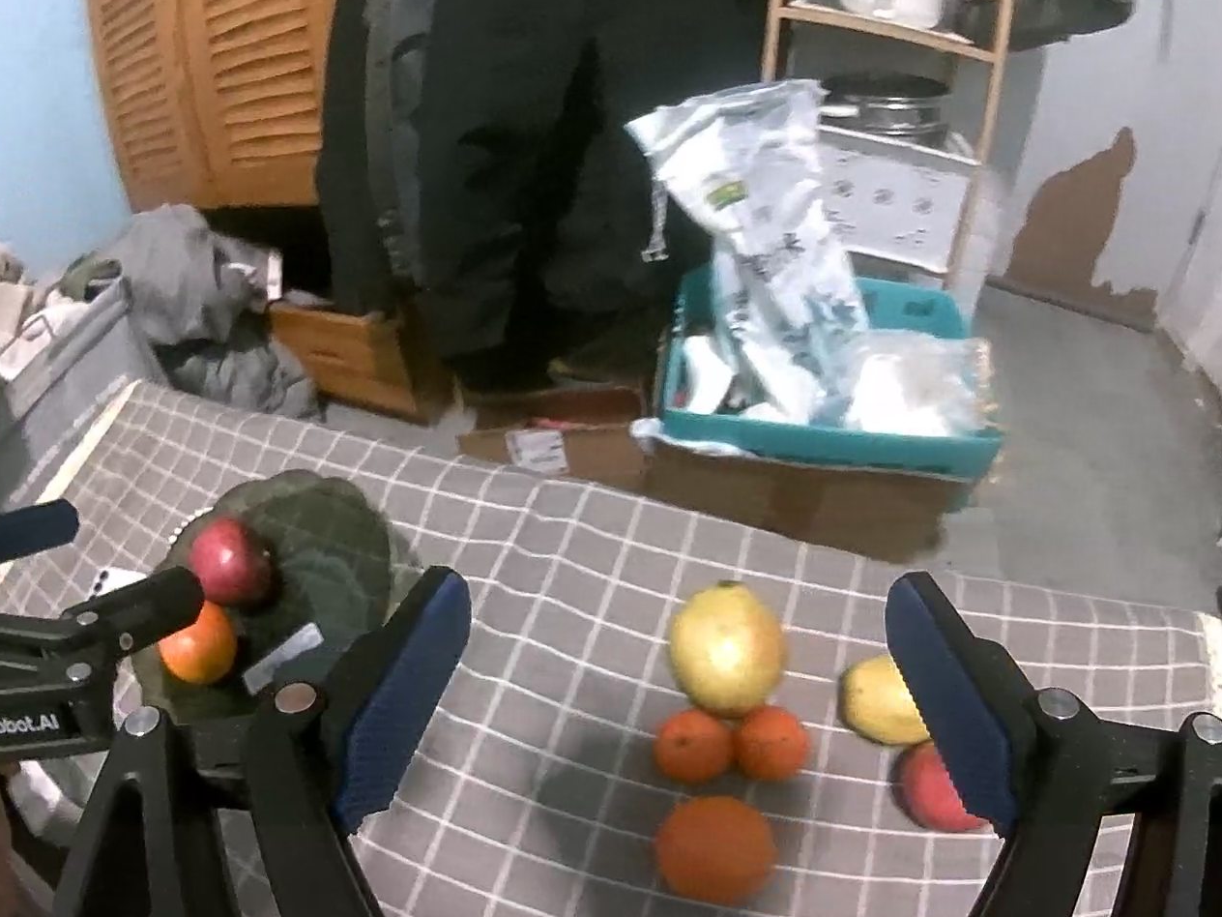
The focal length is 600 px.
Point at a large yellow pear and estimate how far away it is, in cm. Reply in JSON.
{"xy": [728, 652], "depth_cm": 31.0}
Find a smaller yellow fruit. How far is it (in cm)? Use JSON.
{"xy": [878, 701], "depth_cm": 30.2}
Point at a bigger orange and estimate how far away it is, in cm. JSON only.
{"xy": [715, 847], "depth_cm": 24.0}
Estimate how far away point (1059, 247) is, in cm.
138.6
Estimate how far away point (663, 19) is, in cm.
51.2
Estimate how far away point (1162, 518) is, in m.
0.91
